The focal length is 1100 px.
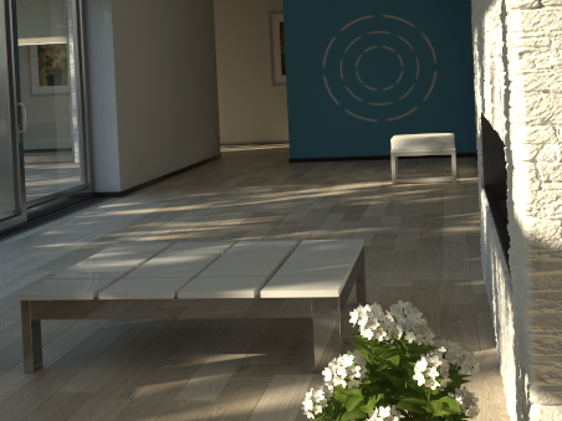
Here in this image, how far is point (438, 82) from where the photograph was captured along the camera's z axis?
525 inches

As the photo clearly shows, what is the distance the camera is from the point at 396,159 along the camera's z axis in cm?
1112

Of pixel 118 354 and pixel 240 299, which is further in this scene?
pixel 118 354

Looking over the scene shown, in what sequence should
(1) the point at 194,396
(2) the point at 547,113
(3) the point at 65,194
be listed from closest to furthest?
1. (2) the point at 547,113
2. (1) the point at 194,396
3. (3) the point at 65,194

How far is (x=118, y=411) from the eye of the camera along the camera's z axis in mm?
3743

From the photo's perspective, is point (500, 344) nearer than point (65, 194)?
Yes

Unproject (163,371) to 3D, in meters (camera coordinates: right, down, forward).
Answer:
(-0.44, 0.60, 4.22)

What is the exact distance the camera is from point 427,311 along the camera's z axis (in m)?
5.06

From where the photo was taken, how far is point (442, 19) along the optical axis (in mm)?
13236

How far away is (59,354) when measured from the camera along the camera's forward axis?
455 centimetres

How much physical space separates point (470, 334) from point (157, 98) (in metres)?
7.81

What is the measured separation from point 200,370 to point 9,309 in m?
1.64

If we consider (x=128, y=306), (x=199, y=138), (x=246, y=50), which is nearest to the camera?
(x=128, y=306)

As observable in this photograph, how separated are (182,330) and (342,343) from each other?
2.48 feet

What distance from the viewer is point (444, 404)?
2408 mm

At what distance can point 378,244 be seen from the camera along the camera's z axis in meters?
7.04

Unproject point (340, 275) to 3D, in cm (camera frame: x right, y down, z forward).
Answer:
(23, 25, 437)

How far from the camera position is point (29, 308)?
4240 mm

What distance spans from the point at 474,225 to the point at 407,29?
6091mm

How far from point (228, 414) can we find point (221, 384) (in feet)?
1.16

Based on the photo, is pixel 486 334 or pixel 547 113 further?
pixel 486 334

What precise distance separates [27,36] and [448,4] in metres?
5.96

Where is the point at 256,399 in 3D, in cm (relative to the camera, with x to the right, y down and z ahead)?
(-8, 64, 382)
